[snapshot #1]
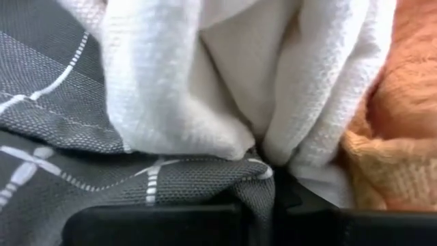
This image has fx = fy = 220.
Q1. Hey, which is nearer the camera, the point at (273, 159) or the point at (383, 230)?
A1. The point at (383, 230).

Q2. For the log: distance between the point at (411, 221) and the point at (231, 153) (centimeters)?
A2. 5.0cm.

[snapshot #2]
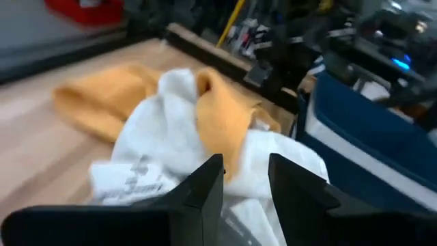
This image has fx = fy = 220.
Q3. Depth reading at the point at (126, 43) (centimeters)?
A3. 53.9cm.

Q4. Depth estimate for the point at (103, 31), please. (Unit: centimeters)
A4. 217.3cm.

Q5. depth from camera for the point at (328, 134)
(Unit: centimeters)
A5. 33.1cm.

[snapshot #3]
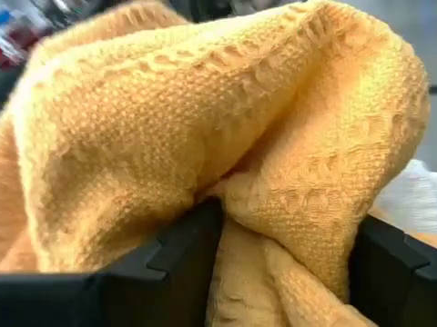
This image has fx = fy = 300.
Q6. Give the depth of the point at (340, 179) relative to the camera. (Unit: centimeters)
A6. 7.5cm.

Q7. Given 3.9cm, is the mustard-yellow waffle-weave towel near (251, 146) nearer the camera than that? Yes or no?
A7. No.

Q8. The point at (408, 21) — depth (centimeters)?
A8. 175.0cm.

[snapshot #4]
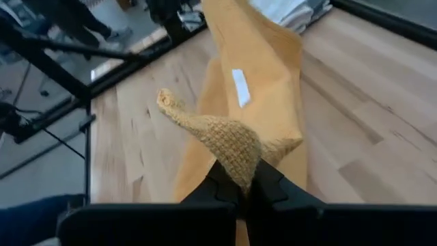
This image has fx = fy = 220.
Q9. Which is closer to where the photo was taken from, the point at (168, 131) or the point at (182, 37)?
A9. The point at (168, 131).

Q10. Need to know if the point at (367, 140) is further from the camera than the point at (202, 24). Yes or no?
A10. No.

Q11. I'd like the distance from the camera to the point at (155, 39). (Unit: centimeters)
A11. 78.3cm.

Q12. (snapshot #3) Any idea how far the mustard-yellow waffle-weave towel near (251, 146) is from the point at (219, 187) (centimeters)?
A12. 1.7cm.

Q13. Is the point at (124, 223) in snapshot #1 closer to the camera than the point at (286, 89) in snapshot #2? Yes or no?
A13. Yes.

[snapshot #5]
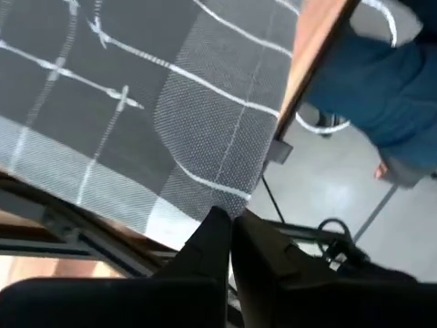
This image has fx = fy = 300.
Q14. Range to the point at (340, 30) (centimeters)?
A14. 34.0cm.

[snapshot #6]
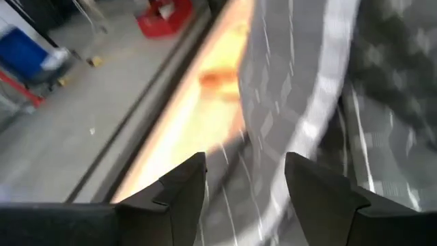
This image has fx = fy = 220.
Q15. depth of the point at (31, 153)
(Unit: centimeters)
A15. 187.2cm.

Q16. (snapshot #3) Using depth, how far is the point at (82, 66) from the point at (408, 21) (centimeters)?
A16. 225.0cm.

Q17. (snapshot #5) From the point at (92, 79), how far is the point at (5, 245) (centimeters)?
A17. 21.2cm.

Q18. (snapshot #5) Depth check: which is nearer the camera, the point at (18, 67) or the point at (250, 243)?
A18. The point at (250, 243).

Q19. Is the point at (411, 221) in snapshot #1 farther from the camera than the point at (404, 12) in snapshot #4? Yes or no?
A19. No.

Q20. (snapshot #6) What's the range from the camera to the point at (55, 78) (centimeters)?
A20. 261.7cm.

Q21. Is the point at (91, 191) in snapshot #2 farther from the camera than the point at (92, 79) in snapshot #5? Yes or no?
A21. Yes.

